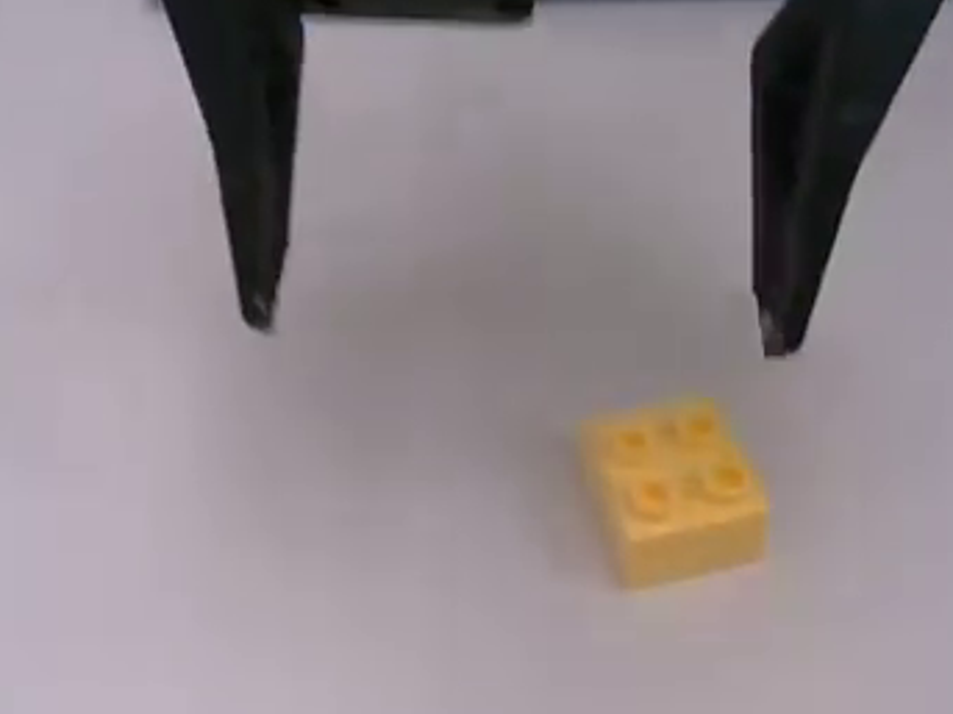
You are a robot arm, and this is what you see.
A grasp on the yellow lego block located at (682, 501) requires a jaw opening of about 0.033 m.
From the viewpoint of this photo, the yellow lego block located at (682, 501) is 0.240 m away.
